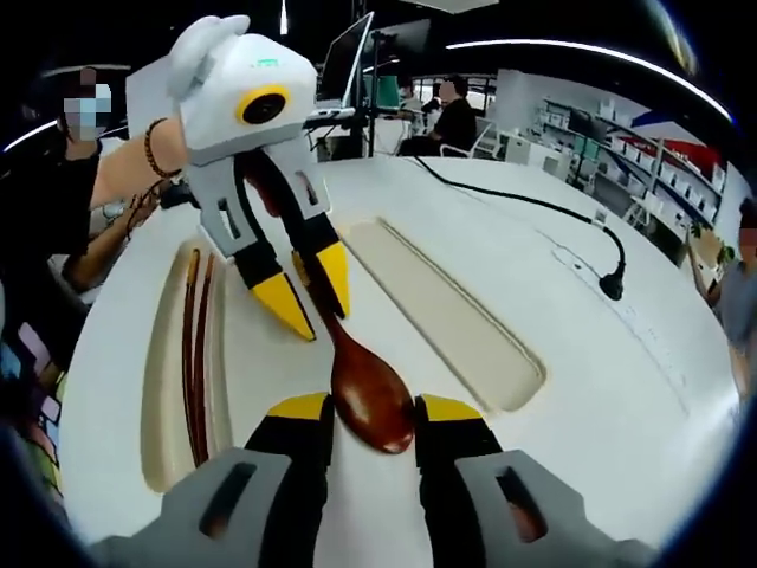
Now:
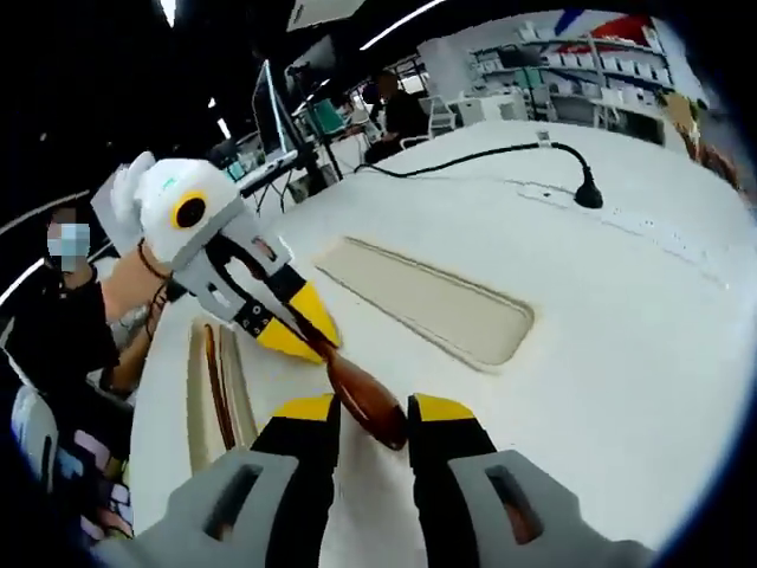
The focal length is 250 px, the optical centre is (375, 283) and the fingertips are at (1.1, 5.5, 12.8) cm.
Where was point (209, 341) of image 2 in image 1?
[194, 269]
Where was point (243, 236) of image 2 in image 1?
[287, 163]
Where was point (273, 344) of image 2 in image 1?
[268, 300]
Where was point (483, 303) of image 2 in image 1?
[500, 343]
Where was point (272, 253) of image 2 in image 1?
[313, 196]
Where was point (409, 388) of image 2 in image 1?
[417, 389]
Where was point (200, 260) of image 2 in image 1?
[223, 170]
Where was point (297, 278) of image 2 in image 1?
[331, 233]
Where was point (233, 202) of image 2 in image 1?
[300, 124]
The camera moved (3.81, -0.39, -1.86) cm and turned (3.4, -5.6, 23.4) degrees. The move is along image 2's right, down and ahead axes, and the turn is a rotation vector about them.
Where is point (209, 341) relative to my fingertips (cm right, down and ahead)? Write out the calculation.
Match in image 1: (194, 269)
Lens distortion: significant, but it mostly cancels in the depth
Without the rotation = (194, 269) rotated by (-3.4, 5.6, -23.4) degrees = (239, 348)
Parallax in x = 239 - 209 = 30 px
Pixels from centre = 239 - 375 = -136 px
Depth = (focal length × move right - pixels from centre × move ahead) / parallax = (250 × 3.81 - (-136) × (-1.86)) / 30 = (952.5 - 252.96) / 30 = 699.54 / 30 = 23.3 cm
Right of the camera ≈ -18.7 cm
Down from the camera ≈ 6.6 cm
Offset = (right, down, depth) - fingertips = (-18.7, 6.6, 23.3) - (1.1, 5.5, 12.8) = (-19.8, 1.1, 10.5) cm
Between the fingers? no
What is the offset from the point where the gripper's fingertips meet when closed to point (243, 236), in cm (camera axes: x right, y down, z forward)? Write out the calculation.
Match in image 1: (287, 163)
Lens distortion: too large to triangulate
Estimated depth ≈ 16.7 cm
Right of the camera ≈ -9.9 cm
Down from the camera ≈ -3.6 cm
Offset = (right, down, depth) - fingertips = (-9.9, -3.6, 16.7) - (1.1, 5.5, 12.8) = (-11.0, -9.1, 3.9) cm
Between the fingers? no
